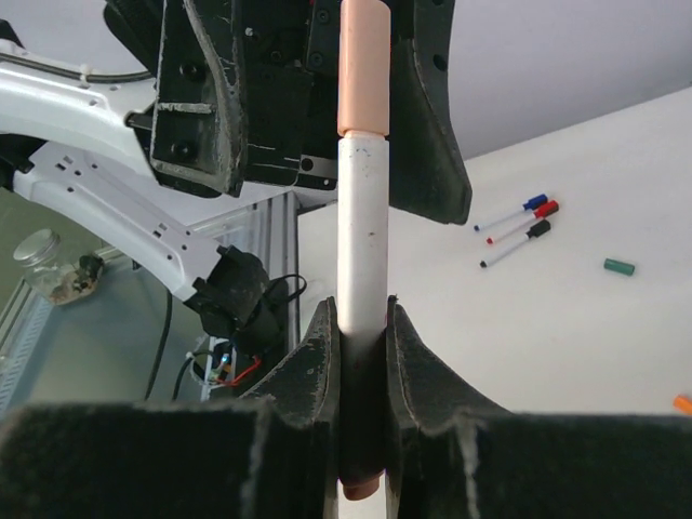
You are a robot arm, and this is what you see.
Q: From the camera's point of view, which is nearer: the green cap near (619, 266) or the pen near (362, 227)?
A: The pen.
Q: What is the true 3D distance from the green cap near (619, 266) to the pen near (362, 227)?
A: Somewhere around 50.4 centimetres.
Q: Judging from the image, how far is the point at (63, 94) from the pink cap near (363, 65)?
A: Somewhere around 32.7 centimetres.
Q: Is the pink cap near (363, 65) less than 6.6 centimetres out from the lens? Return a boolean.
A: False
